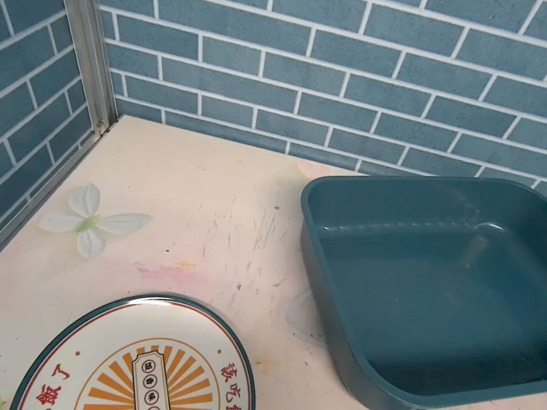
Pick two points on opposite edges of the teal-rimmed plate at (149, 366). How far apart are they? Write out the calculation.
Physical size ≈ 18.5 cm
Edges: (13, 401), (254, 401)
Apparent size = 254 - 13 = 241 px
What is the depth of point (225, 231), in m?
0.424
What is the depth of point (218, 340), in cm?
31.9
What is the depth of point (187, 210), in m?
0.438
